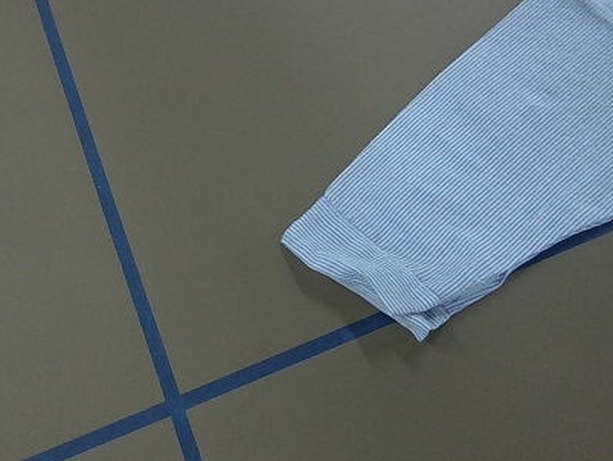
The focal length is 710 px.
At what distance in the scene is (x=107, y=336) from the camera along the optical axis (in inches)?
18.49

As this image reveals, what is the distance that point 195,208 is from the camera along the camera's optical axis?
19.46 inches

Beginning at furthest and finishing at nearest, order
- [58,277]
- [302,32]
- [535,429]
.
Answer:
[302,32], [58,277], [535,429]

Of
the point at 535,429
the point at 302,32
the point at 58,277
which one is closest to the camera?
the point at 535,429

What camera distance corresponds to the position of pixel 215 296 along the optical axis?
47.4cm

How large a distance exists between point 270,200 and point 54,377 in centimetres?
18.7

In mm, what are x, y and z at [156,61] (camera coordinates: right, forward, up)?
(-115, 533, 129)

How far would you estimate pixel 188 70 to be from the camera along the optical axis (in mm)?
529

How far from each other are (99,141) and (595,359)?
0.36 metres

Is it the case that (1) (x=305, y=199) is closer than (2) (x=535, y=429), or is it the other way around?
(2) (x=535, y=429)

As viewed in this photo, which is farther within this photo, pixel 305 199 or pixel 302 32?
pixel 302 32

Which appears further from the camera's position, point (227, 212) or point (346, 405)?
point (227, 212)

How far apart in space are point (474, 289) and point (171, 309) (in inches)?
7.84

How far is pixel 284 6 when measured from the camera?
0.54 metres

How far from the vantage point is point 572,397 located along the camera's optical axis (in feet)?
1.46

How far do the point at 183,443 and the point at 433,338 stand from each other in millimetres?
171

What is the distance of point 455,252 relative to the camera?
0.47 metres

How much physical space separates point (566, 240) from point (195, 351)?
0.828ft

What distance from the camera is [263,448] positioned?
443mm

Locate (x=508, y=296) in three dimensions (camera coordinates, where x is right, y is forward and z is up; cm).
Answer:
(12.9, 46.5, -4.2)

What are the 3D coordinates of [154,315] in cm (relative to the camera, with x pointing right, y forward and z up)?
(-10.2, 47.2, -5.7)

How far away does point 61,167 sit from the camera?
0.51 metres

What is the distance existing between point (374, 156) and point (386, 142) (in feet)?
0.04
